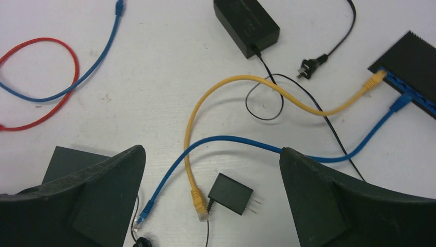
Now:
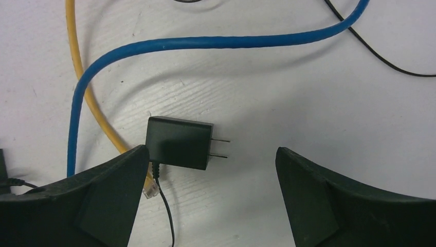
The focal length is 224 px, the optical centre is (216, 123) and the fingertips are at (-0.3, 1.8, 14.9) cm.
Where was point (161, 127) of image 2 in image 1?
[224, 181]
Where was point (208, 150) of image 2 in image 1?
[246, 204]
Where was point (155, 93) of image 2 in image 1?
[223, 160]
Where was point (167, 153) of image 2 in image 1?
[221, 197]
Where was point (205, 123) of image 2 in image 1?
[249, 187]
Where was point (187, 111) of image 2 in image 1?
[239, 177]
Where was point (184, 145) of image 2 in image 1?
[234, 195]
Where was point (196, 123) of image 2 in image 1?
[244, 185]
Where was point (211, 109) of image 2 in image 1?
[254, 181]
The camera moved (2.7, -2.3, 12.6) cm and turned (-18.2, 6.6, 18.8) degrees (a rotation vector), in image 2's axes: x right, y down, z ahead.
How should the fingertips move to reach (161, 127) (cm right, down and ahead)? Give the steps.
Match in image 1: (224, 181)
Lens distortion: small
Without the rotation = (224, 181) rotated by (18.2, -6.6, -18.8) degrees = (205, 108)
Shift in x = 205 - 161 = 44 px
Pixels from centre = 205 - 216 = -11 px
Depth = (focal length · move right - pixels from centre · move ahead) / shift = (224 · 2.7 - (-11) · 12.6) / 44 = (604.8 - (-138.6)) / 44 = 743.4 / 44 = 16.9 cm
Right of the camera = (x - centre x) · depth / focal length = (161 - 216) · 16.9 / 224 = -4.1 cm
Down from the camera = (y - centre y) · depth / focal length = (127 - 123) · 16.9 / 224 = 0.3 cm
Offset = (right, down, depth) - fingertips = (-4.1, 0.3, 16.9) - (-0.3, 1.8, 14.9) = (-3.8, -1.5, 2.0) cm
Is that point where the fingertips would close? no
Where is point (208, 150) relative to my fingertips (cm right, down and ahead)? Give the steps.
Match in image 1: (246, 204)
Lens distortion: small
Without the rotation = (246, 204) rotated by (18.2, -6.6, -18.8) degrees = (231, 121)
Shift in y = 121 - 150 = -29 px
Pixels from centre = 121 - 123 = -2 px
Depth = (focal length · move down - pixels from centre · move ahead) / shift = (224 · (-2.3) - (-2) · 12.6) / (-29) = (-515.2 - (-25.2)) / (-29) = -490 / (-29) = 16.9 cm
Right of the camera = (x - centre x) · depth / focal length = (208 - 216) · 16.9 / 224 = -0.6 cm
Down from the camera = (y - centre y) · depth / focal length = (150 - 123) · 16.9 / 224 = 2.0 cm
Offset = (right, down, depth) - fingertips = (-0.6, 2.0, 16.9) - (-0.3, 1.8, 14.9) = (-0.3, 0.2, 2.0) cm
Is that point where the fingertips would close? maybe
